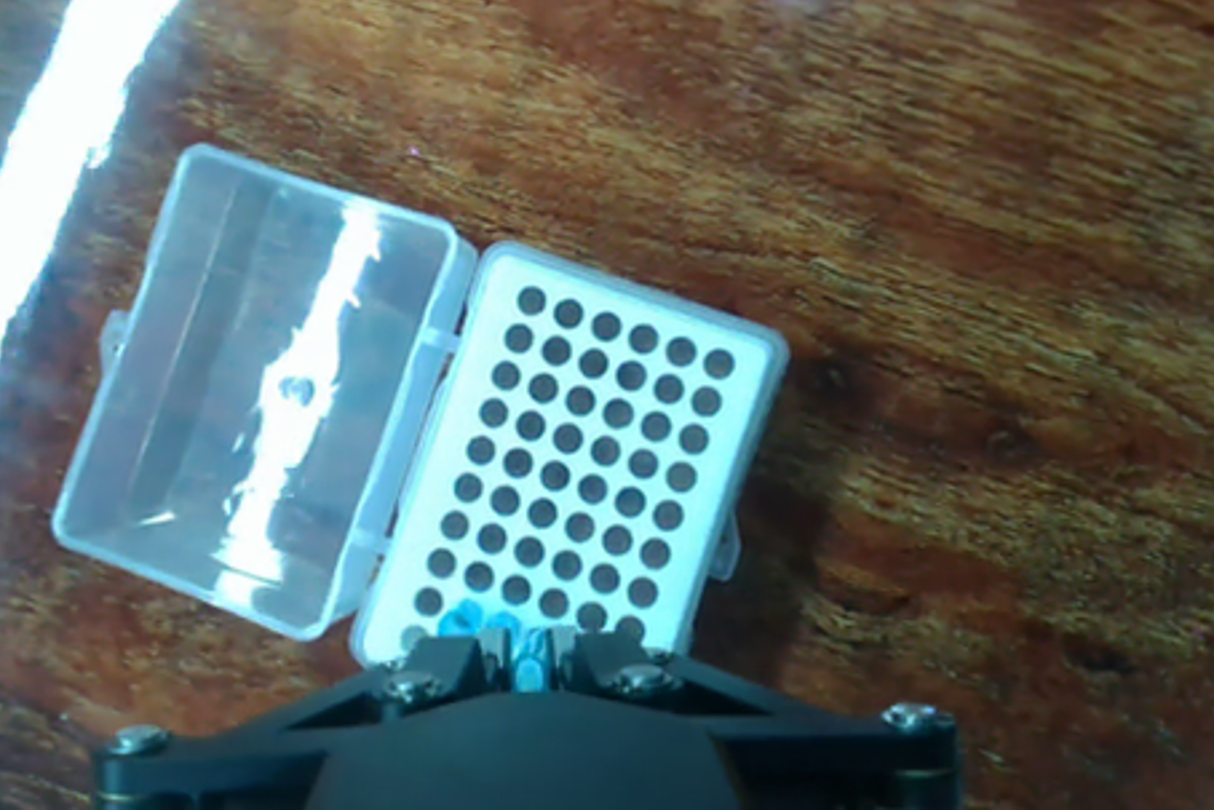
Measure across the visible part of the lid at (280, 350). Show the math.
Real size ≈ 13.2 cm
Edges: (196, 594), (336, 190)
Size in the image = √((336 - 196)² + (594 - 190)²) = 428 px
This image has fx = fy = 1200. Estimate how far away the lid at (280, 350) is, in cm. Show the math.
Distance = focal length · real size / size in the image = 1200 · 13.2 / 428 = 37.0 cm
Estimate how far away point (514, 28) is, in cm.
38.1
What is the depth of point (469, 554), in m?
0.317
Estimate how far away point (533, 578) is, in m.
0.315
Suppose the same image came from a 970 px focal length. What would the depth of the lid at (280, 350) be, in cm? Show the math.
Distance = focal length · real size / size in the image = 970 · 13.2 / 428 = 29.9 cm
